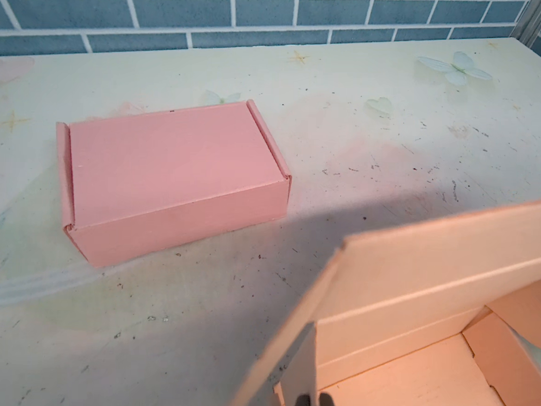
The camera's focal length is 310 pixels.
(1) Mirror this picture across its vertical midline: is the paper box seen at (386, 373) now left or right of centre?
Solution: left
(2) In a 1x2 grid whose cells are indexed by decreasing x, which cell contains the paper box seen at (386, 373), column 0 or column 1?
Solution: column 0
